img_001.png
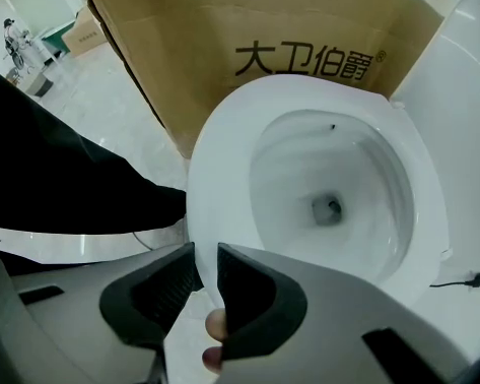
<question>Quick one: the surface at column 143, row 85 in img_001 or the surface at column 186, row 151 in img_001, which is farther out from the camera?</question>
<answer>the surface at column 186, row 151 in img_001</answer>
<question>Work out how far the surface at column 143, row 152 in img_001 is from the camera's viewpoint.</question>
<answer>about 60.3 cm</answer>
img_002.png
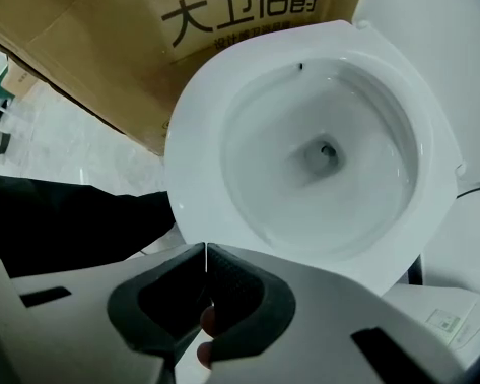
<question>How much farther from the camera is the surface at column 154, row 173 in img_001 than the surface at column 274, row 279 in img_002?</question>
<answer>51.4 cm</answer>
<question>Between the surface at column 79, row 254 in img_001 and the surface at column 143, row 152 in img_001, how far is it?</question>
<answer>about 62.1 cm</answer>
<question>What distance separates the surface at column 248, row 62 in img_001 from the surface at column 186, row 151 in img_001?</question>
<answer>about 38.6 cm</answer>
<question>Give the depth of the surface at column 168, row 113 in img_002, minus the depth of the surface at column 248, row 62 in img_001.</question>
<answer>8.2 cm</answer>
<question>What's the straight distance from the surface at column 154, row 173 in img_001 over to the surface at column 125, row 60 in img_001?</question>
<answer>about 47.7 cm</answer>
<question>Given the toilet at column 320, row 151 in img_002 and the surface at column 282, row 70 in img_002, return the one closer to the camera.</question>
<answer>the surface at column 282, row 70 in img_002</answer>
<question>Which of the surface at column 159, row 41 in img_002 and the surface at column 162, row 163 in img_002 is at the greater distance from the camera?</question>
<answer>the surface at column 162, row 163 in img_002</answer>
